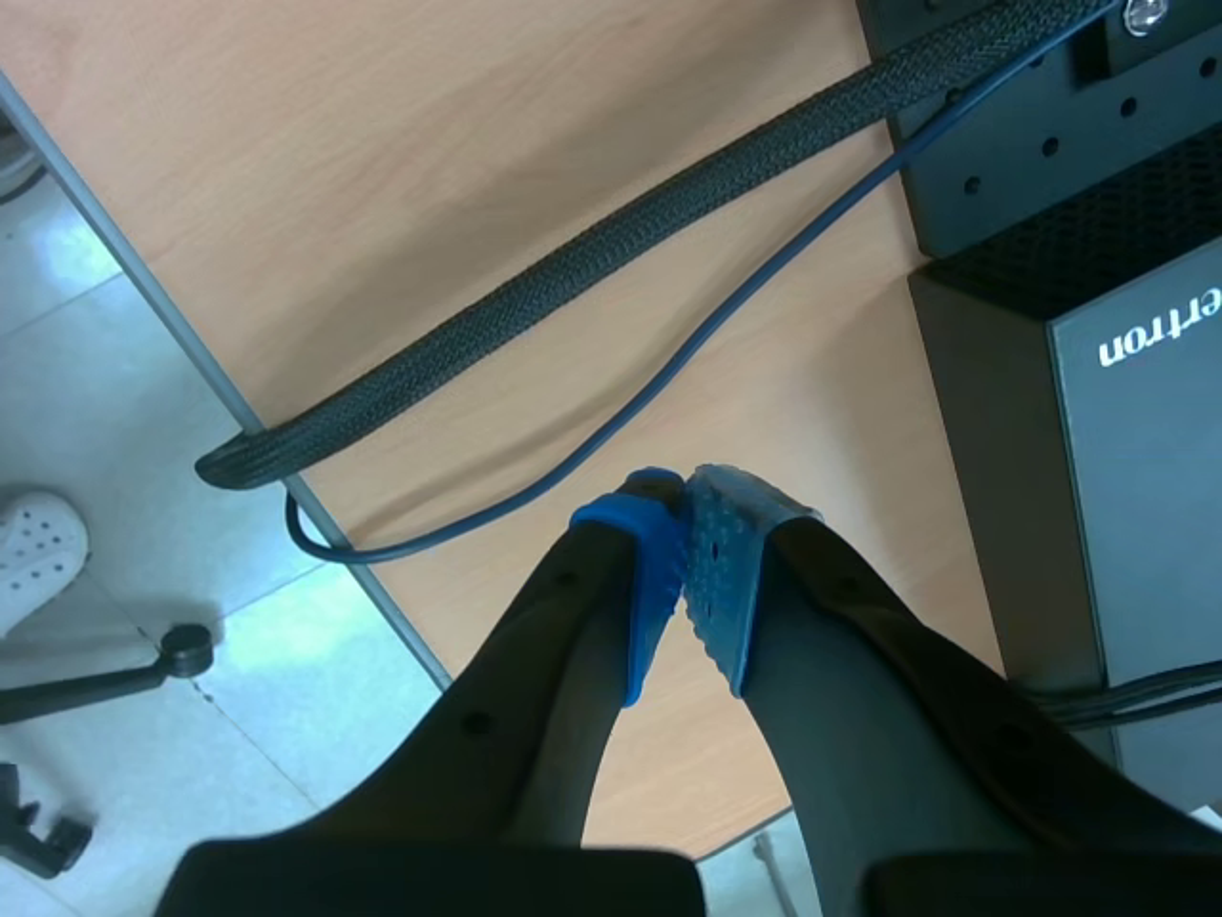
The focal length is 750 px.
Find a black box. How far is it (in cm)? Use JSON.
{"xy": [1072, 329], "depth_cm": 21.0}
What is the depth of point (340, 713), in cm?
118.0
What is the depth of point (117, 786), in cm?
115.9
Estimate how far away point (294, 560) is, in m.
1.062
